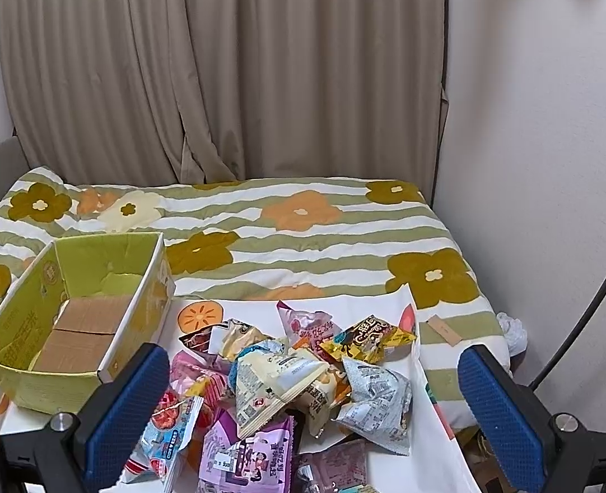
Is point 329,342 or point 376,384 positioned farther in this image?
point 329,342

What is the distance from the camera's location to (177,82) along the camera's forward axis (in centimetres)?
123.3

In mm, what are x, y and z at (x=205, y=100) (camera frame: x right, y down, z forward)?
(-413, -612, 1316)

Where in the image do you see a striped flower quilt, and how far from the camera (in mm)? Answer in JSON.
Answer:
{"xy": [311, 227], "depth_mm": 1105}

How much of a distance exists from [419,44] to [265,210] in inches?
36.96

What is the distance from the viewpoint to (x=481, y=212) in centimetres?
106.6

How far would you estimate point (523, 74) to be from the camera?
2.412ft

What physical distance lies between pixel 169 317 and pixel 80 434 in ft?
1.656

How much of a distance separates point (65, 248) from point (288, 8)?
1194mm

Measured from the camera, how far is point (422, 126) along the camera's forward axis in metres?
1.341

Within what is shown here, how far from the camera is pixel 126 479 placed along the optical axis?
0.293 m

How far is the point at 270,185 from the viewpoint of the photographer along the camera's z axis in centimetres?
132.9

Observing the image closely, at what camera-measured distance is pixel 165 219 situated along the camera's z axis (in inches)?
46.90

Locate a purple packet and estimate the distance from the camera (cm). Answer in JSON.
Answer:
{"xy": [249, 474], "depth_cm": 25.6}

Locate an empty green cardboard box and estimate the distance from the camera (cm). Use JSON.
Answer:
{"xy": [81, 311], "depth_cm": 52.5}

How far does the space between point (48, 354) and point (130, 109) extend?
1263mm

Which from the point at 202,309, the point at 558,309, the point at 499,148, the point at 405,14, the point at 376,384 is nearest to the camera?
the point at 376,384

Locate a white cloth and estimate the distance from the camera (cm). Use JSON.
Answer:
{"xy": [428, 462], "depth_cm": 27.7}

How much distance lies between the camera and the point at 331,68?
1303 mm

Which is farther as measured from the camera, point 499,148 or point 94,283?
point 499,148

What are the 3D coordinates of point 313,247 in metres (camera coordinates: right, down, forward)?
(0.032, 0.002, 1.010)
